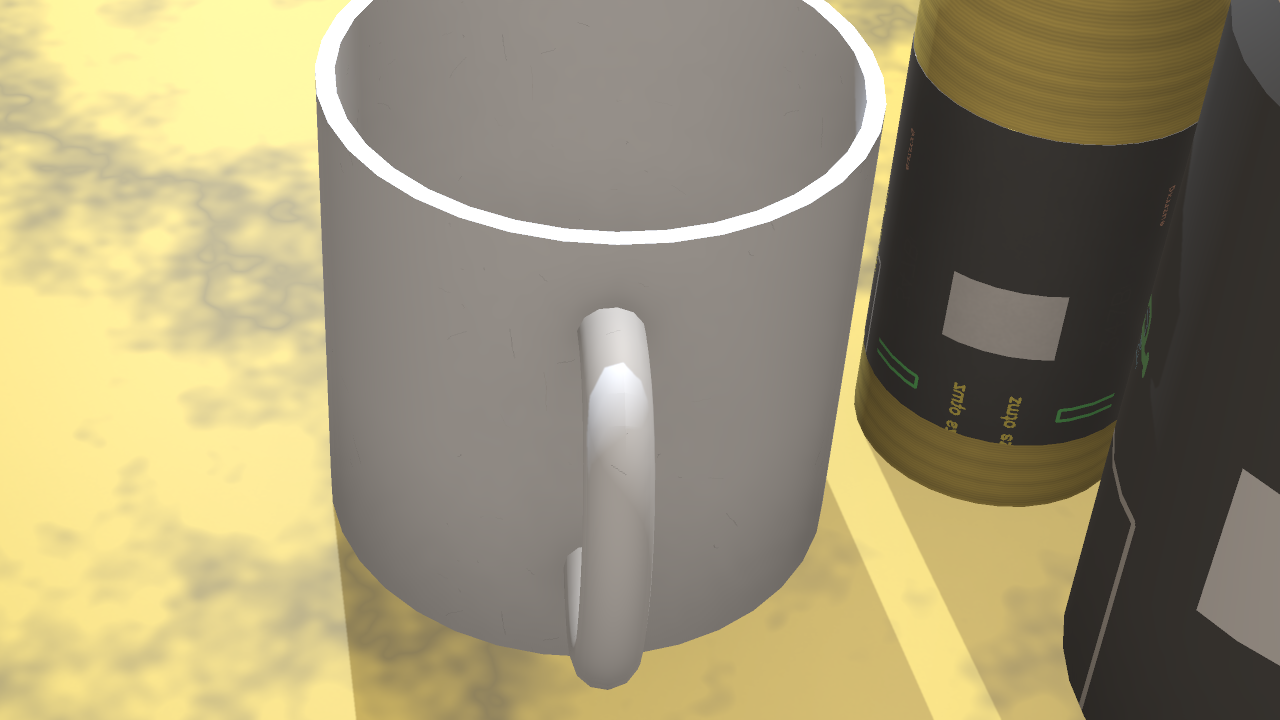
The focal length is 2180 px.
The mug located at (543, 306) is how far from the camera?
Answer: 31.2 cm
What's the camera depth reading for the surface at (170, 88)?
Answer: 47.8 cm
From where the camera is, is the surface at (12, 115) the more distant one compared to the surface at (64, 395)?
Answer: Yep
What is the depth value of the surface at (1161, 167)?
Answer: 34.9 cm
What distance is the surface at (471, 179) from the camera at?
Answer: 39.3 cm
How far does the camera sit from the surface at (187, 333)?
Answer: 41.5 cm
